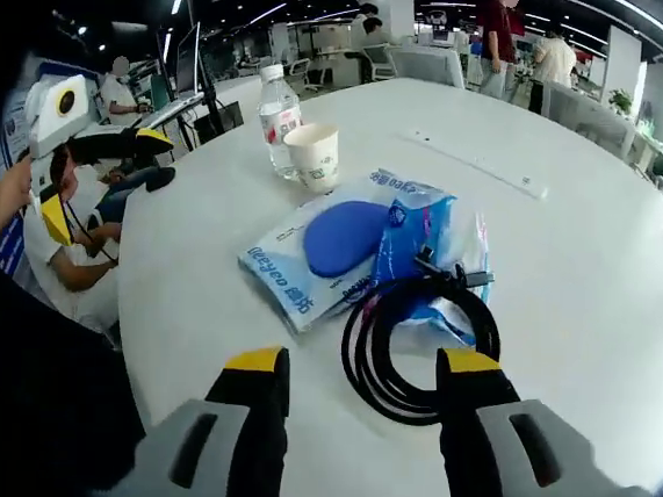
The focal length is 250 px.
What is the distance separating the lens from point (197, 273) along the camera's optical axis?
278 mm

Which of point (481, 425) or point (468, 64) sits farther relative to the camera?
point (468, 64)

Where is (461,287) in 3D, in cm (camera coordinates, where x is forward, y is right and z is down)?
(15.8, 9.2, 2.9)

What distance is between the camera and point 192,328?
227 millimetres

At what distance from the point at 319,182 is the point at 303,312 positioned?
18.2cm

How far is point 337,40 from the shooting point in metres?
3.637

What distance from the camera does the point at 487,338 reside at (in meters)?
0.141

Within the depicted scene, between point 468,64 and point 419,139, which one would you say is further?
point 468,64

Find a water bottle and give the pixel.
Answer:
(279,102)

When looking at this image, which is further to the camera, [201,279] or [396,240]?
[201,279]

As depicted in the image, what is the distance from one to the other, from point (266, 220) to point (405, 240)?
0.634 ft

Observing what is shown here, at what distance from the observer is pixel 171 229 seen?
0.354 metres

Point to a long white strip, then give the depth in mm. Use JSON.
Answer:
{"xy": [476, 161], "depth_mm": 347}

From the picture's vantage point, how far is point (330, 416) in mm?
158

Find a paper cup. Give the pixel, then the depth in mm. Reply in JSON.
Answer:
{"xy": [316, 153], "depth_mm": 282}

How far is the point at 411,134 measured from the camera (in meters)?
0.440

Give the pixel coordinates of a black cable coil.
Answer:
(416, 345)

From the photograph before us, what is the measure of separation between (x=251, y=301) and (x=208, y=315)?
0.054 metres

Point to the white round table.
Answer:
(615, 307)

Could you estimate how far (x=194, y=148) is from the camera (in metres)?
1.490

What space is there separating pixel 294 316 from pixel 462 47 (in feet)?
13.038

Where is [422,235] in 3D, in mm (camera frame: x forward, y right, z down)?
(204, 79, -11)

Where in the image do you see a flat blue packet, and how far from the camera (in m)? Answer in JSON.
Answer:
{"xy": [319, 246], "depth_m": 0.252}
